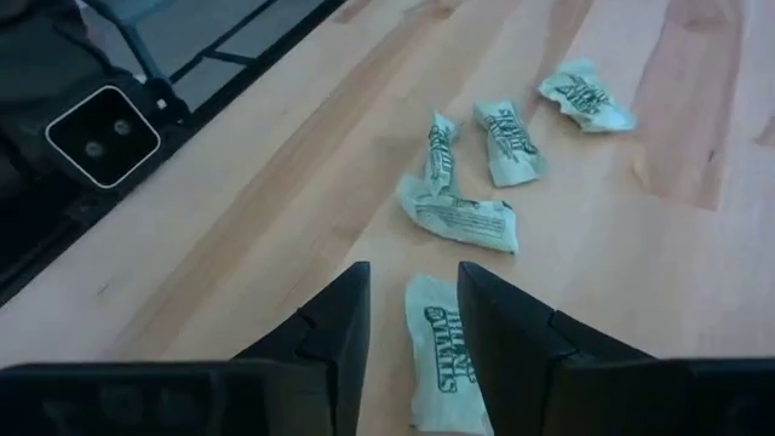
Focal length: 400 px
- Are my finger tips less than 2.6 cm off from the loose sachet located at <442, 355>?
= no
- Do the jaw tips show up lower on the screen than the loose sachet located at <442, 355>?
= no
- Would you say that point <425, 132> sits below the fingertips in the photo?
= no
